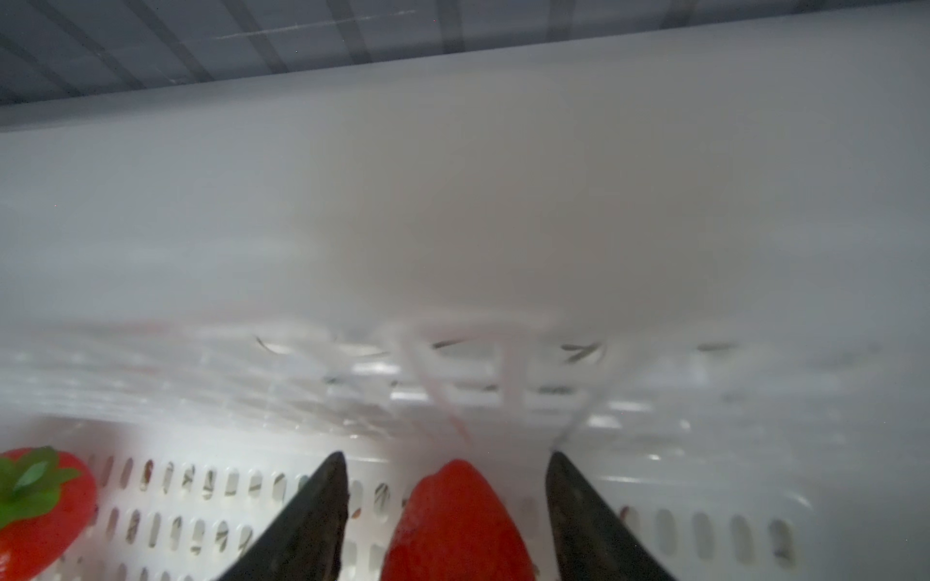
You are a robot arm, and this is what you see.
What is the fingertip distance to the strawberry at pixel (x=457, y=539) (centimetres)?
1.9 cm
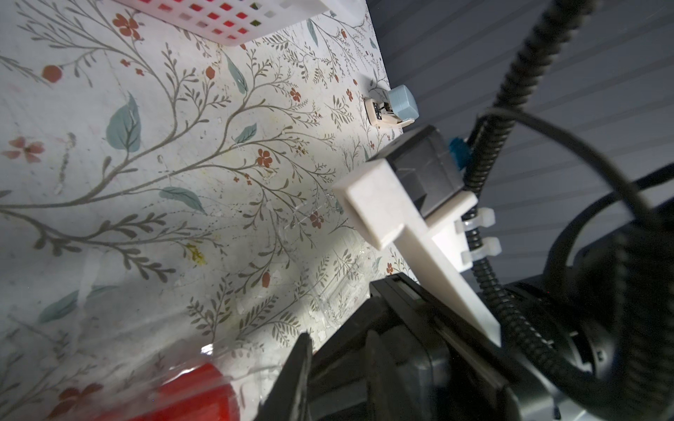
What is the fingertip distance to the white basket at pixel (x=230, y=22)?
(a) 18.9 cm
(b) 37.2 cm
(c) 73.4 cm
(a)
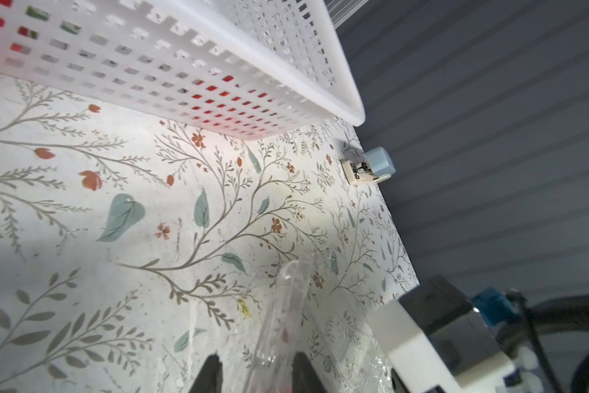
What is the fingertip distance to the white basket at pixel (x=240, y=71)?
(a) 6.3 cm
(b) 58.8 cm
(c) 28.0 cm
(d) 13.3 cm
(d)
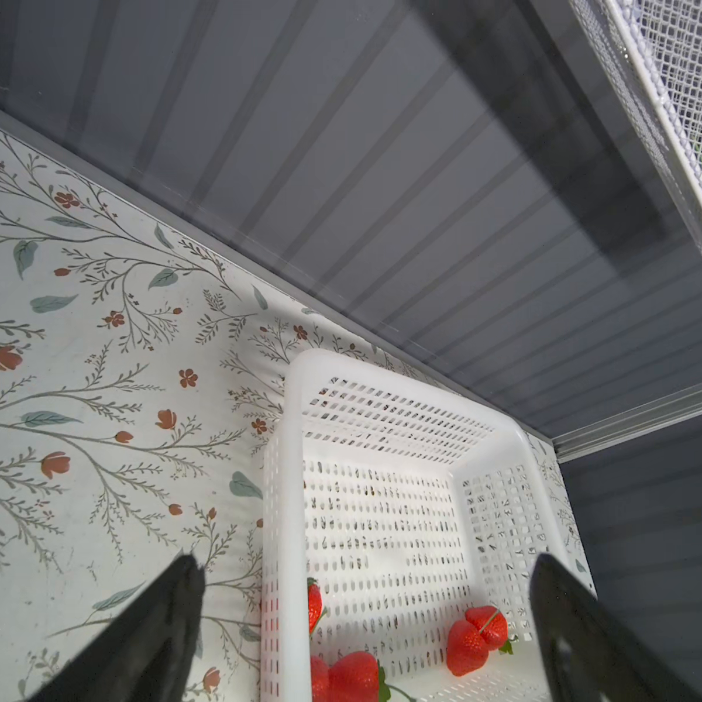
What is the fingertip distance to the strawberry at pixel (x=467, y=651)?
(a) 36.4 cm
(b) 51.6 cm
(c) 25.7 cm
(a)
